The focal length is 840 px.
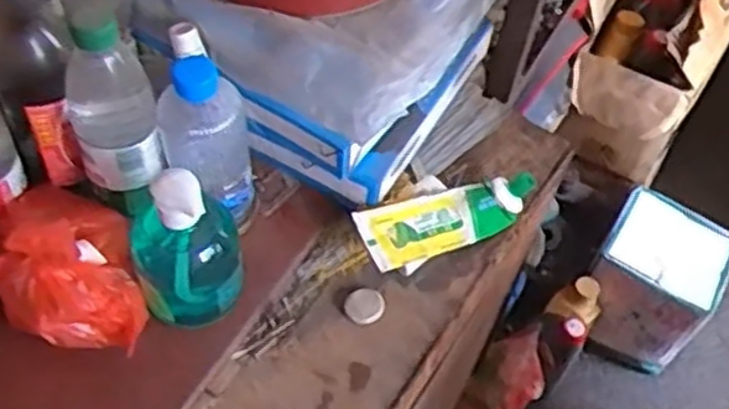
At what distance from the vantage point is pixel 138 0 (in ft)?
2.365

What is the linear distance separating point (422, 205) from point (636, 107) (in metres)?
0.730

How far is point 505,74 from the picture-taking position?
2.988 feet

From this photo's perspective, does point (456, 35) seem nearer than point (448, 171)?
Yes

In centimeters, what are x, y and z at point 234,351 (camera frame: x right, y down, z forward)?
(-10.9, 12.3, 70.6)

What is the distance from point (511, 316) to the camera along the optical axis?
1.513 meters

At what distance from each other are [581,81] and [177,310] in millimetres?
894

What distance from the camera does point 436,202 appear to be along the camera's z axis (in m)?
0.775

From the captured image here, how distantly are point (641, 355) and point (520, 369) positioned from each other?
0.274 m

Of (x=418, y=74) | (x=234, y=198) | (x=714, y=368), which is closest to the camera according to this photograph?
(x=418, y=74)

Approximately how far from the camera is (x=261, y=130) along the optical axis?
0.752m

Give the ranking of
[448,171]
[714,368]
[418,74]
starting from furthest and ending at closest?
[714,368]
[448,171]
[418,74]

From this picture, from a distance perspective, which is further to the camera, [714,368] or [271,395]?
[714,368]

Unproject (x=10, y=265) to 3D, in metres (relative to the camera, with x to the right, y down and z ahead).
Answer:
(-0.284, 0.049, 0.674)

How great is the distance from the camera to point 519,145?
0.852 meters

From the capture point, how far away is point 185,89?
2.028 ft

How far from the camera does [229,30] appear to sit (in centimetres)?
70.4

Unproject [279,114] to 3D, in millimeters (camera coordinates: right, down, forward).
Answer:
(-72, -76, 714)

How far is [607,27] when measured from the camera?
1465 millimetres

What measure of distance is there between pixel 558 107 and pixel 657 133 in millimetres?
176

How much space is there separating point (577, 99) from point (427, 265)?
2.347 ft

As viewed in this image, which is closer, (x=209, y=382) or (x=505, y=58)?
(x=209, y=382)

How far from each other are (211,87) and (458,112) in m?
0.324
